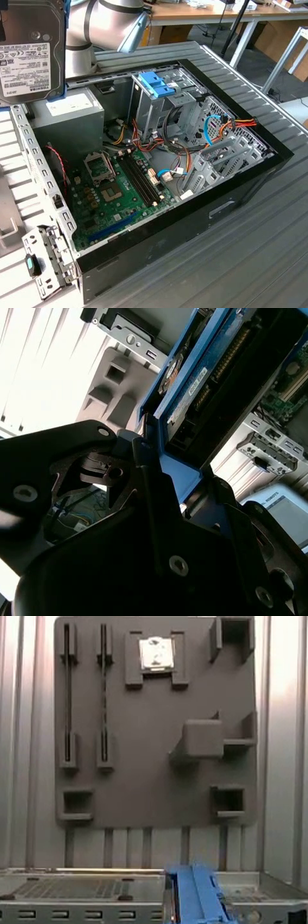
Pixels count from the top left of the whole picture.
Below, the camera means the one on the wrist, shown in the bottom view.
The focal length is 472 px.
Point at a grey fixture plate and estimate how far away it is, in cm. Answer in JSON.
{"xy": [151, 721], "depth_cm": 48.2}
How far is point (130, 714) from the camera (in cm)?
48.1
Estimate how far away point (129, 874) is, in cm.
45.4
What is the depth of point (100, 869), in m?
0.473
